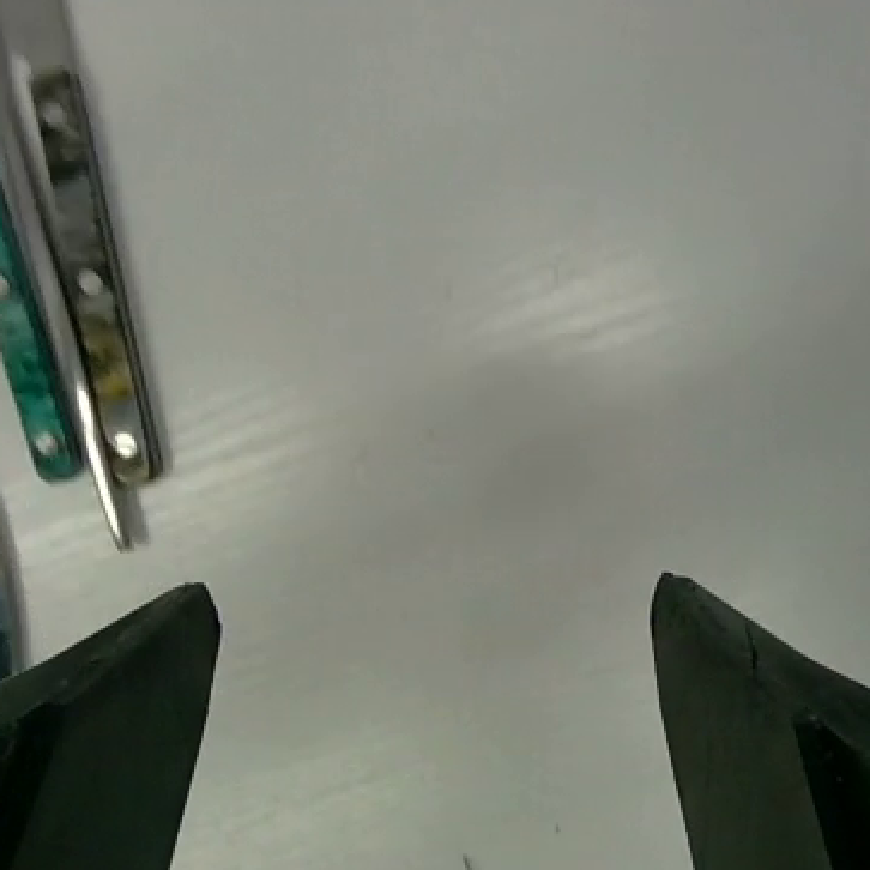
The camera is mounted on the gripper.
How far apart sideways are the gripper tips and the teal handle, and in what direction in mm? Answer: Something like 124 millimetres to the left.
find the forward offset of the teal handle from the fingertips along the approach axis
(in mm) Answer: Around 130 millimetres forward.
